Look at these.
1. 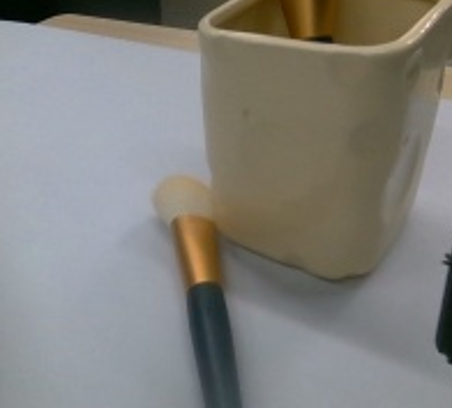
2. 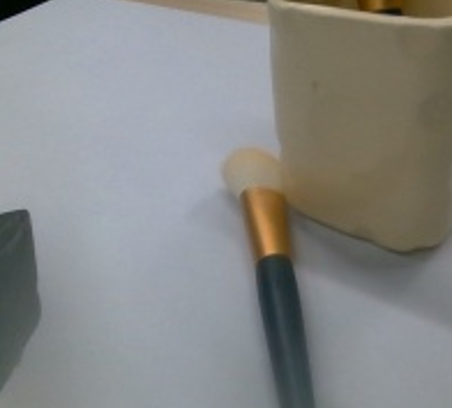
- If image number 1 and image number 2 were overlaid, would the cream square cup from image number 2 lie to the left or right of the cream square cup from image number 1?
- right
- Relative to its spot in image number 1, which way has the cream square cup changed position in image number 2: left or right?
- right
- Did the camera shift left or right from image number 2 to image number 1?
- right
